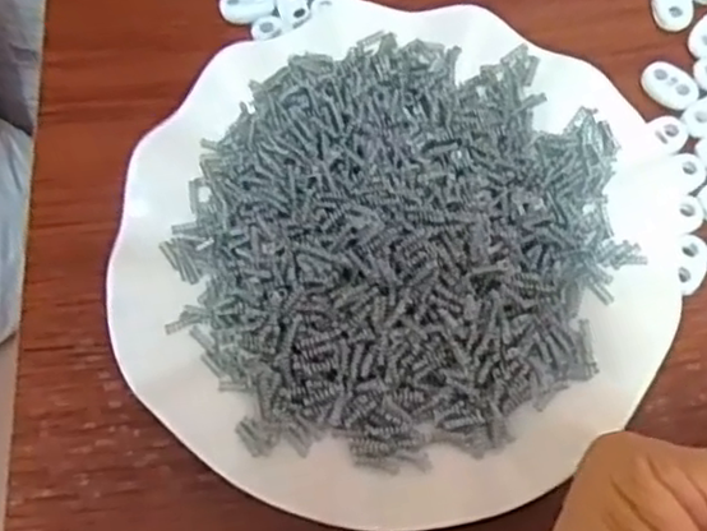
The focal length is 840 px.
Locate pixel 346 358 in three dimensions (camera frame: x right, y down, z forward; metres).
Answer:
(-0.002, 0.030, 0.276)

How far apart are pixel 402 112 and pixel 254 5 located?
9.0 centimetres

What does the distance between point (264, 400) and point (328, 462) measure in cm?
2.9

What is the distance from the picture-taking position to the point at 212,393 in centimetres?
27.3

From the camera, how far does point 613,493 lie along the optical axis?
0.596ft

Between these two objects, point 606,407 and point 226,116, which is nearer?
point 606,407

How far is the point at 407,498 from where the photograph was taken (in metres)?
0.256

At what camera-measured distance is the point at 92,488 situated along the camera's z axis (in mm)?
292

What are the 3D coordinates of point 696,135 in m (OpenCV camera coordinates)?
(0.129, -0.049, 0.312)

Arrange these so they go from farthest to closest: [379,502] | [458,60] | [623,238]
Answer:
[458,60] > [623,238] > [379,502]

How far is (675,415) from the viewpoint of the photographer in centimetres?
28.2

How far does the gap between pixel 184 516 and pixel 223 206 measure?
0.106m

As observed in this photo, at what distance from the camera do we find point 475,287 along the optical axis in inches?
11.14

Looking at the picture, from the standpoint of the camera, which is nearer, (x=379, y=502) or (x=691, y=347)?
(x=379, y=502)

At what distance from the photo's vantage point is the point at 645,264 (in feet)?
0.921

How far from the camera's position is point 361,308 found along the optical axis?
0.281m

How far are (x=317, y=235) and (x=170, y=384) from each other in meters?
0.069

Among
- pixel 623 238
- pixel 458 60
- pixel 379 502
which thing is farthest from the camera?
pixel 458 60

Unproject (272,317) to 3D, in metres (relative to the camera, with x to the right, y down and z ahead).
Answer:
(-0.027, 0.017, 0.277)

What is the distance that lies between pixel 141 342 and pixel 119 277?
0.023 metres

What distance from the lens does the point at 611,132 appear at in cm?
29.7

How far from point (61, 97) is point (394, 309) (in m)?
0.166
